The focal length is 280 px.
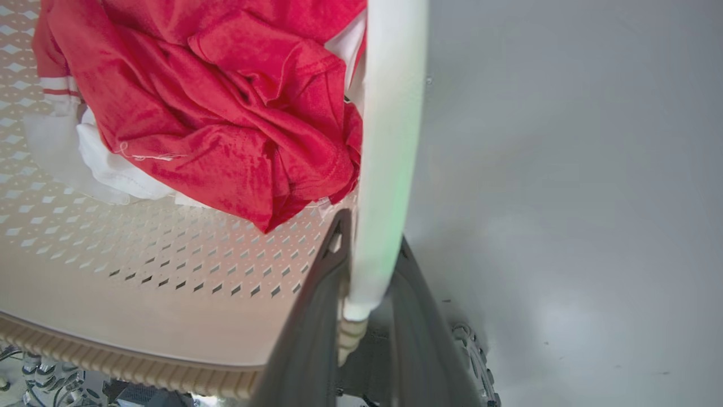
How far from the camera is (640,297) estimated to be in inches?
13.47

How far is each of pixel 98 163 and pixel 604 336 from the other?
0.61 metres

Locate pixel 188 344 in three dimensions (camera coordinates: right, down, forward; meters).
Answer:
(-0.083, 0.070, 0.132)

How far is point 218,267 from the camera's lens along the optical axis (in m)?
0.19

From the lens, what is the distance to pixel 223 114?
0.17m

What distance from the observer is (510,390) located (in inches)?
17.95

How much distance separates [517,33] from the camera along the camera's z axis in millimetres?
257

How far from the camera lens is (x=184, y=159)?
17.6 centimetres

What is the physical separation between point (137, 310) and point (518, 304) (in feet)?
1.39

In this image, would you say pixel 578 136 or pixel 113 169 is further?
pixel 578 136

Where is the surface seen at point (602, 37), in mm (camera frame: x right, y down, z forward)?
(224, -149, 245)

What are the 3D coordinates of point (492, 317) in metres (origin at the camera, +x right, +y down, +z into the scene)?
(0.194, 0.172, 0.400)

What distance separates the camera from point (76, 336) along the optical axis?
12.9cm

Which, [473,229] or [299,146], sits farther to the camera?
[473,229]

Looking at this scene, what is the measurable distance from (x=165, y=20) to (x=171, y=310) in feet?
0.54

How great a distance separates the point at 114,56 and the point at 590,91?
38.4 centimetres

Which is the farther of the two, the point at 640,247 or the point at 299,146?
the point at 640,247

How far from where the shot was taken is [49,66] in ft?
0.61

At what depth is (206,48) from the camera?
0.533ft

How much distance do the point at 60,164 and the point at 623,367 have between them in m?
0.71

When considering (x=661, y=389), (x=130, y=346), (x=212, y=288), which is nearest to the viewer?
(x=130, y=346)

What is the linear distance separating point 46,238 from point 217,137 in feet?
0.47

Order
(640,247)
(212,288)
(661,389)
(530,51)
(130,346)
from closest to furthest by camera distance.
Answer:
(130,346), (212,288), (530,51), (640,247), (661,389)
